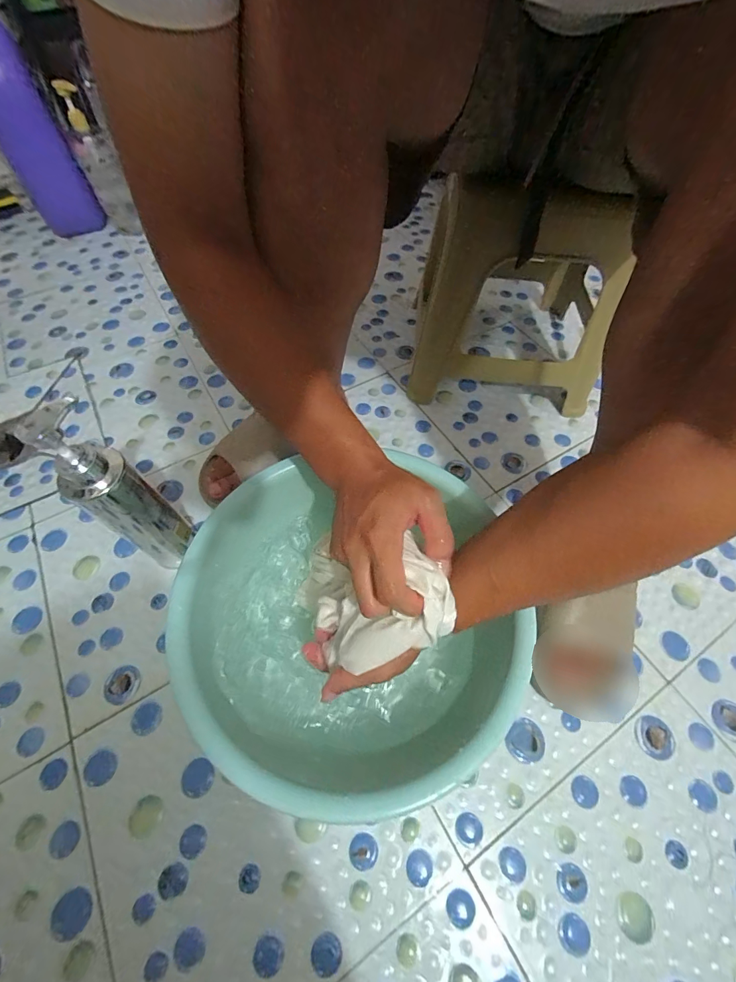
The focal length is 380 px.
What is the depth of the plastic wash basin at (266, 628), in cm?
41.9
